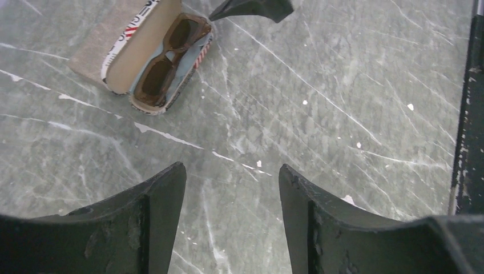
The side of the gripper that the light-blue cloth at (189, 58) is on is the left.
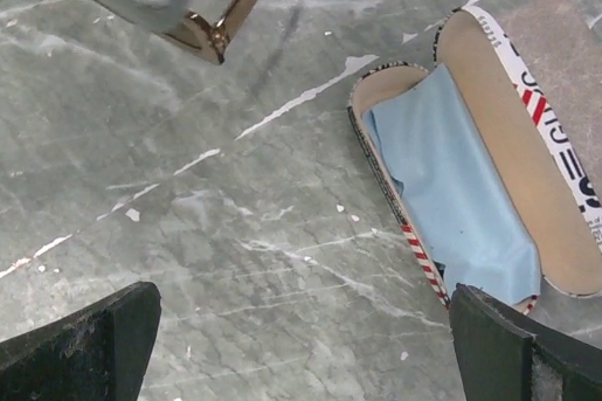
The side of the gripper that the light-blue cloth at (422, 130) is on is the right.
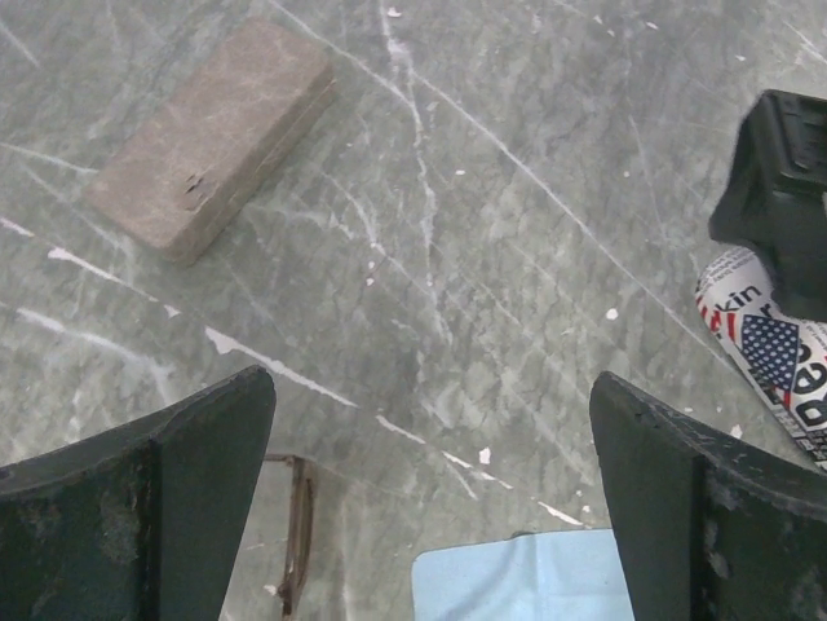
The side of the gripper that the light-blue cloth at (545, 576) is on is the right.
